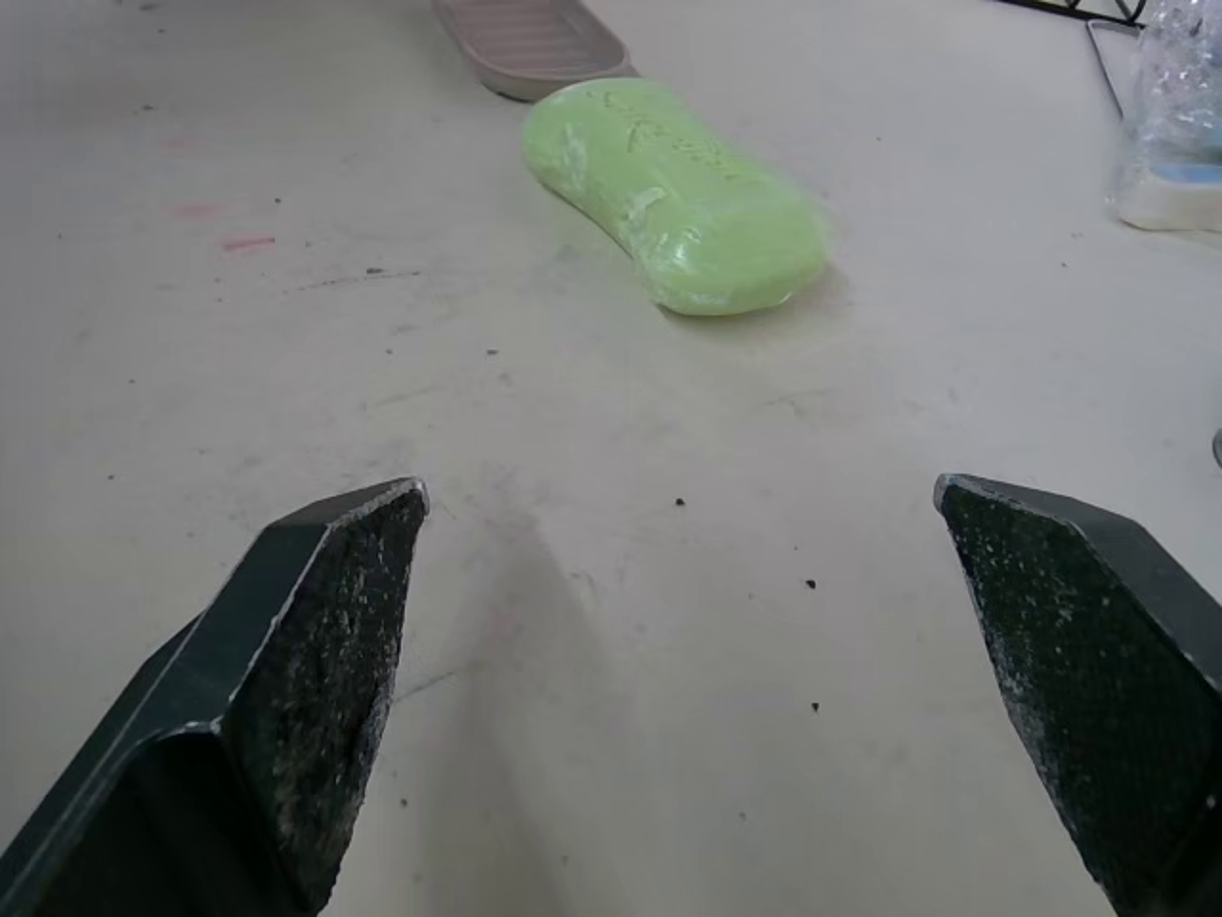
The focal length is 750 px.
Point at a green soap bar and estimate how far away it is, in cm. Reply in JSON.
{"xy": [722, 239], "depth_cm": 16.5}
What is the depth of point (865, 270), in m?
0.20
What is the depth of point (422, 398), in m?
0.15
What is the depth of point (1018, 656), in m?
0.08
